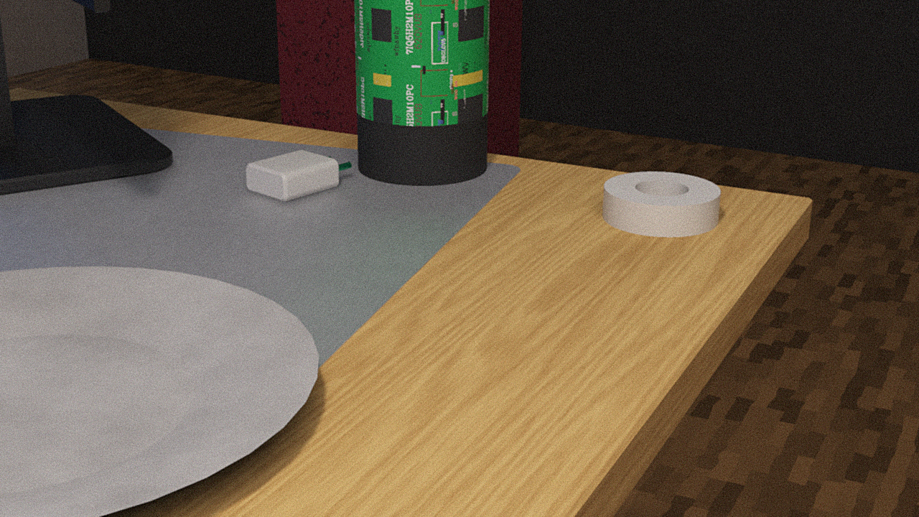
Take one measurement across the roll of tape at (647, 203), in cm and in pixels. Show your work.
Actual size ≈ 6.8 cm
Edges: (603, 200), (719, 208)
Size in the image = √((719 − 603)² + (208 − 200)²) = 116 px
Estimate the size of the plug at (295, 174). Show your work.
Actual size ≈ 5.9 cm
Edges: (248, 187), (337, 164)
Size in the image = √((337 − 248)² + (187 − 164)²) = 92 px
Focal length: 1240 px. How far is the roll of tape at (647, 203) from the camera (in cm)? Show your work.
Depth = focal length × actual size ÷ size in the image = 1240 × 6.8 ÷ 116 = 72.7 cm
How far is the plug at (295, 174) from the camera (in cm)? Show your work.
Depth = focal length × actual size ÷ size in the image = 1240 × 5.9 ÷ 92 = 79.5 cm
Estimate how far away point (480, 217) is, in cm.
75.2
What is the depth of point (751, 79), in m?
3.362
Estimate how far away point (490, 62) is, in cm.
276.7
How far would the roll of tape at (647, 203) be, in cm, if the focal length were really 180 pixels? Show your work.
Depth = focal length × actual size ÷ size in the image = 180 × 6.8 ÷ 116 = 10.6 cm
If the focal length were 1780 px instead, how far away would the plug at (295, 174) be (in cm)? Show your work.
Depth = focal length × actual size ÷ size in the image = 1780 × 5.9 ÷ 92 = 114.2 cm
